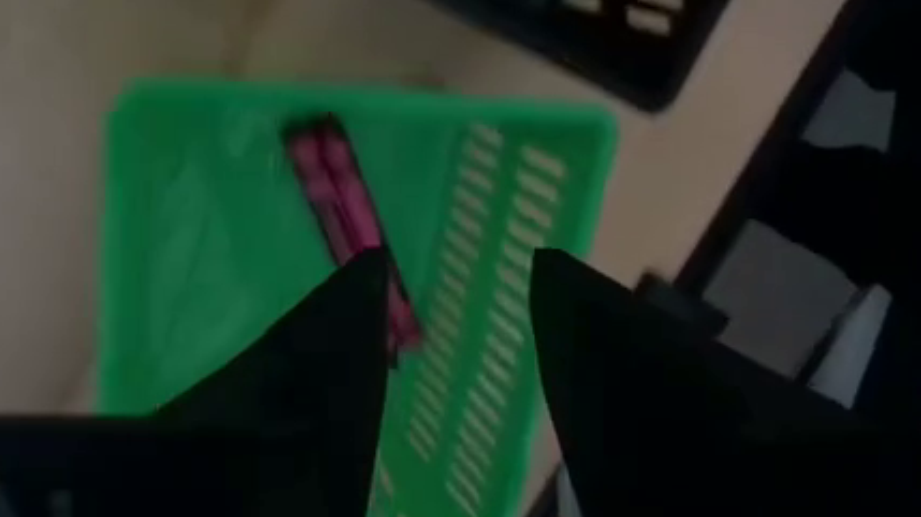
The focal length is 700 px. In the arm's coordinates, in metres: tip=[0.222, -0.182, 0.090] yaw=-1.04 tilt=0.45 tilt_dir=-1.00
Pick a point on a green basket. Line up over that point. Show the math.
Green basket: at (215, 198)
Spot straight below the gripper: (290, 131)
Error right in the image ≈ -0.020 m
Error up in the image ≈ -0.018 m
Image right, in the arm's axes = (cos(yaw), sin(yaw)) = (cos(-1.04), sin(-1.04)) = (0.506, -0.862)
Image up, in the arm's axes = (-sin(yaw), cos(yaw)) = (0.862, 0.506)
Move = error right × image right + error up × image up = -0.020 × (0.506, -0.862) + (-0.018) × (0.862, 0.506) = (-0.026, 0.008) m
New position = tip + move = (0.222, -0.182) + (-0.026, 0.008) = (0.196, -0.174) m
Length of the move = √((-0.026)² + 0.008²) = 0.027 m
Lined up before the move (within 0.02 m)? 0.027 ≥ 0.02, so no
